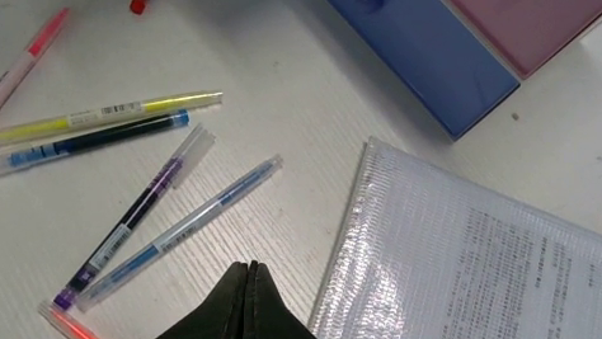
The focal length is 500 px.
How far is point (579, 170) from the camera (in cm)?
37.2
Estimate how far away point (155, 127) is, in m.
0.321
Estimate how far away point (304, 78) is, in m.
0.357
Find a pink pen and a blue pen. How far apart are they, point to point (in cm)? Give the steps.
Pink pen: pixel (13, 76), depth ≈ 31.3 cm
Blue pen: pixel (234, 193), depth ≈ 31.7 cm
Gap in the image plane ≈ 15.8 cm
Depth gap = 31.7 - 31.3 = 0.4 cm
Total distance = √(gap in the image plane² + depth gap²) = √(15.8² + 0.4²) = 15.8 cm
